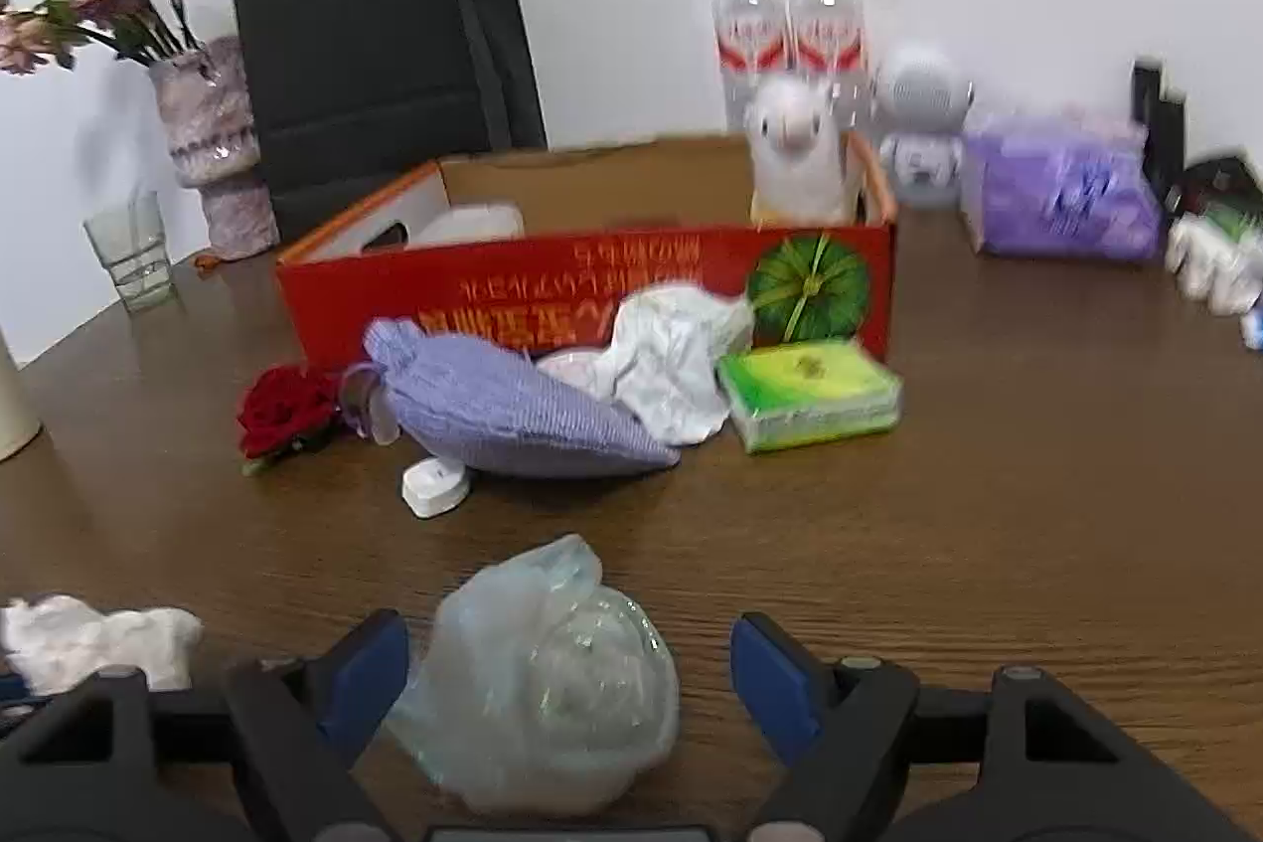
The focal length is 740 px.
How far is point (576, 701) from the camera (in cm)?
12.7
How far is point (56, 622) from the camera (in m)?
0.179
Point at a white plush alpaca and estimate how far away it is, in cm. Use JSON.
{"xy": [799, 146], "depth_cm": 34.4}
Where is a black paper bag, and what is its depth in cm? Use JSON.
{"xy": [371, 52], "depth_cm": 53.9}
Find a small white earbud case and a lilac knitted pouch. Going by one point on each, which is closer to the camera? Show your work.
Small white earbud case: at (435, 485), depth: about 28.3 cm
Lilac knitted pouch: at (511, 405), depth: about 25.1 cm
Depths: 25.1 < 28.3
Closer: lilac knitted pouch
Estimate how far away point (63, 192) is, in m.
0.870
